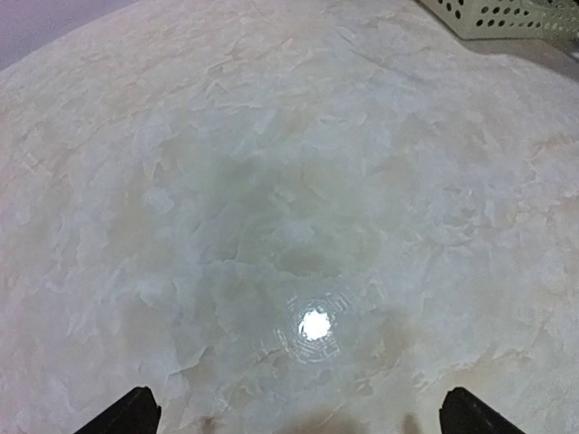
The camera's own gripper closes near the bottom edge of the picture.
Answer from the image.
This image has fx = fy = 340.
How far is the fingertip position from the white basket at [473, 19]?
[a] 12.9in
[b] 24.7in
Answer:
a
